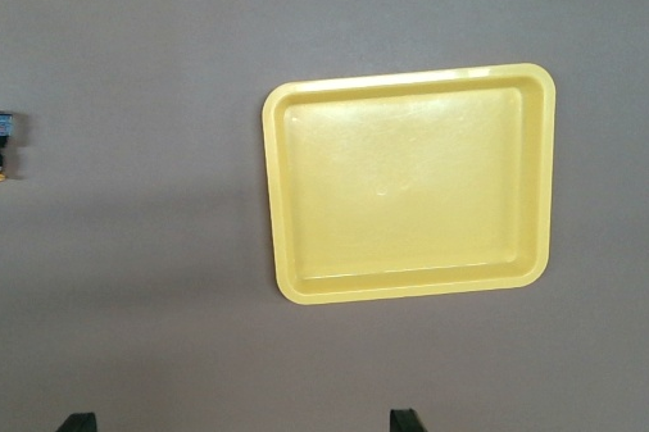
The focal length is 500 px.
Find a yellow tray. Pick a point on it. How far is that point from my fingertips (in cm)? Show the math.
Where the fingertips would meet: at (244, 419), depth ≈ 16.4 cm
Yellow tray: at (411, 182), depth ≈ 60.4 cm
Ahead = object depth − fingertip depth = 60.4 − 16.4 = 44.0 cm
Right of the fingertips ≈ 17.3 cm
Down from the fingertips ≈ -12.9 cm
Total distance = √(ahead² + right² + down²) = √(44.0² + 17.3² + (-12.9)²) = 49.0 cm
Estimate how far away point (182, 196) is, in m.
0.607
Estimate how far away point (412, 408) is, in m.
0.674
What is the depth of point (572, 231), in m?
0.618
